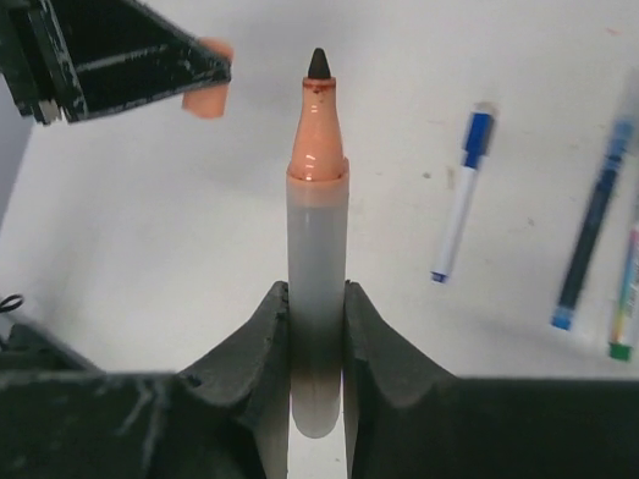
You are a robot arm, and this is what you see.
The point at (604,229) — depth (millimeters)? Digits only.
244
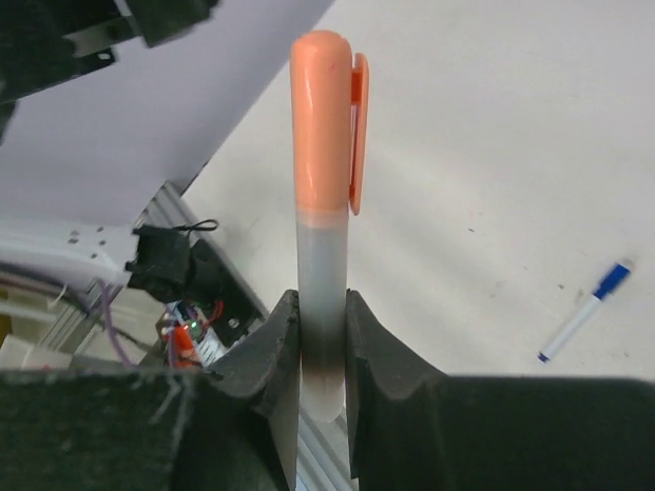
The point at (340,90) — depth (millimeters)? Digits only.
94
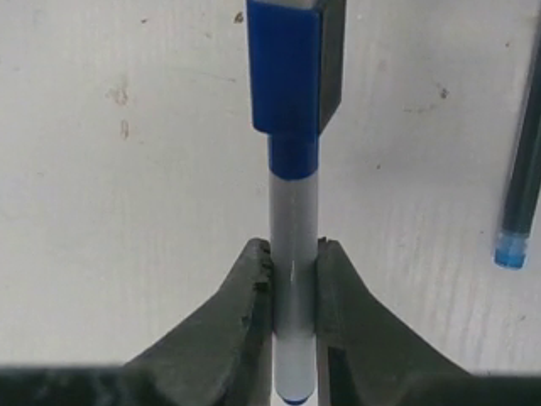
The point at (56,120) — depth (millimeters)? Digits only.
251
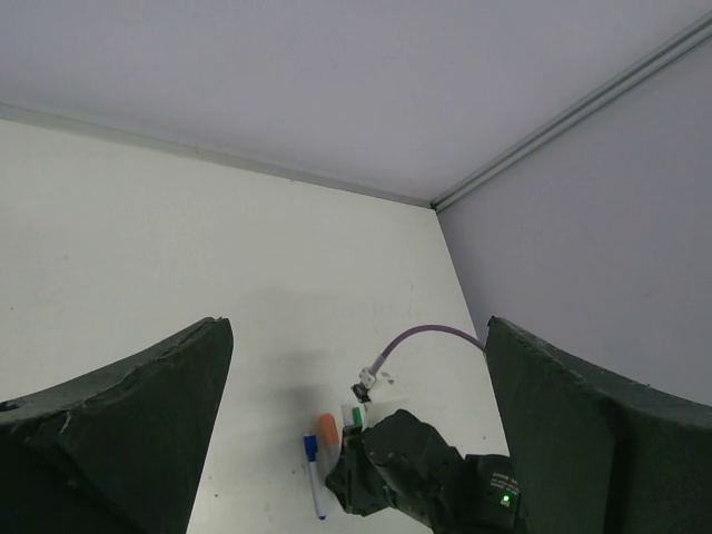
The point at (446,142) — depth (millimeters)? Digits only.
848
